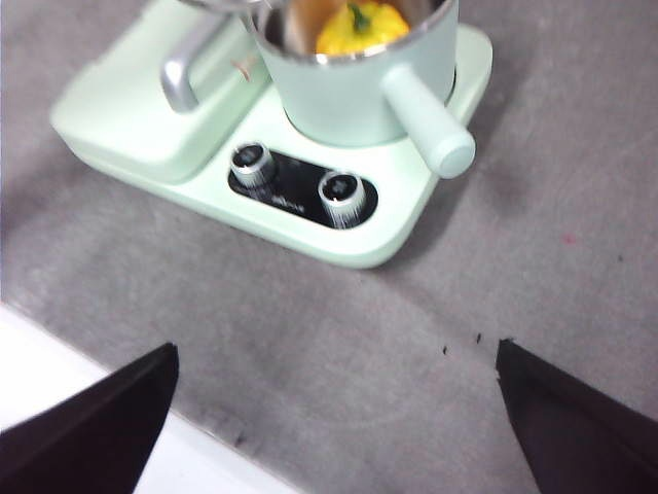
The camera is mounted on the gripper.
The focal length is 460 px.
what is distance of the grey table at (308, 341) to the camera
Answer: 36 centimetres
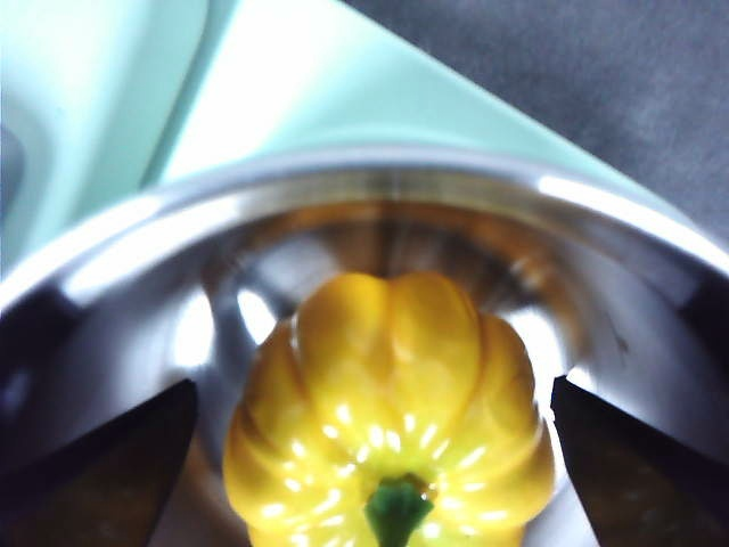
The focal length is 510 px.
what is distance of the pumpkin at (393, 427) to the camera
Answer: 10 centimetres
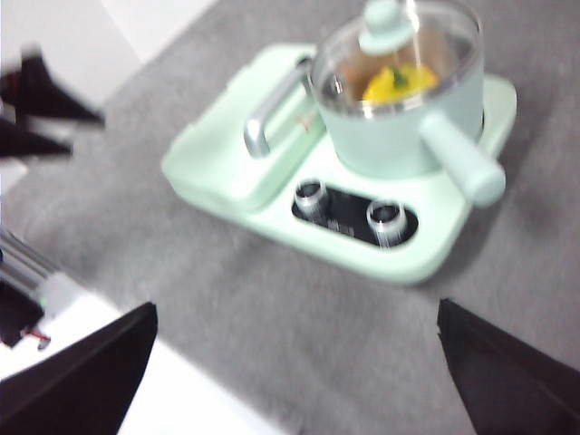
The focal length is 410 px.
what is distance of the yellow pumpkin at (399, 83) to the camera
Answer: 39 centimetres
